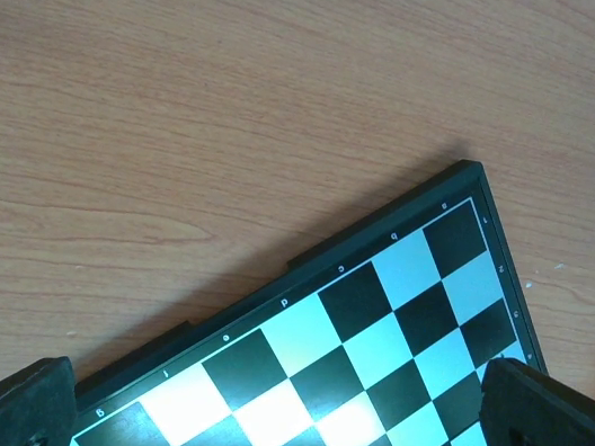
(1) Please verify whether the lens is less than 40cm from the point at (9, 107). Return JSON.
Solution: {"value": true}
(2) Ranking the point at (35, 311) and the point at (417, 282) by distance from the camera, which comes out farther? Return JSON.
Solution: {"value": "point at (417, 282)"}
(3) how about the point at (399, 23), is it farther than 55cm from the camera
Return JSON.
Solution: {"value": false}
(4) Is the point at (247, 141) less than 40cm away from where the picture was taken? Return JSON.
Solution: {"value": true}
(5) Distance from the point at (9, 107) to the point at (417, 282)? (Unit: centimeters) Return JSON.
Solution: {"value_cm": 20.2}
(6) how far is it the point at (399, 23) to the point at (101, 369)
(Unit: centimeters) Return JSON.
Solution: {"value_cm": 21.9}
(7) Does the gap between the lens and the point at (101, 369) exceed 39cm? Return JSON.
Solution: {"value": false}
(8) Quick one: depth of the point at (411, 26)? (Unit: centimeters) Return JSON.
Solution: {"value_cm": 22.2}
